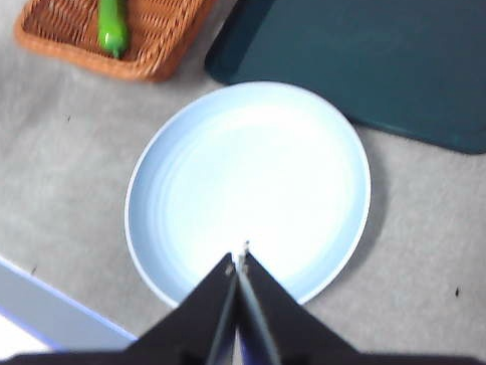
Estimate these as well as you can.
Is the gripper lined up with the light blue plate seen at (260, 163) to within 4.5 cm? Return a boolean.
False
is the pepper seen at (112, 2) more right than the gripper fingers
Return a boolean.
False
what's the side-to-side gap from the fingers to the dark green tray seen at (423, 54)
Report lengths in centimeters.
Right 15.2 cm
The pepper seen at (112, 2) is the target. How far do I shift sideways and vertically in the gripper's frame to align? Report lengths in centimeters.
Left 13.1 cm and up 7.0 cm
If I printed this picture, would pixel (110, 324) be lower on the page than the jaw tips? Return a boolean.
True
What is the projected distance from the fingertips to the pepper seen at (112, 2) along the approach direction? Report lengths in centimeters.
40.5 cm
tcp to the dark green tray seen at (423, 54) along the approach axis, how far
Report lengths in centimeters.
28.1 cm
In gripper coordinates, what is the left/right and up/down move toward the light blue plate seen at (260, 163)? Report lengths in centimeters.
Right 1.9 cm and down 5.8 cm
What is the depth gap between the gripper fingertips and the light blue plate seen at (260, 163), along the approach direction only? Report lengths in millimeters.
261 mm
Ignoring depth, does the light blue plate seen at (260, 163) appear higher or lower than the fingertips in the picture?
Higher
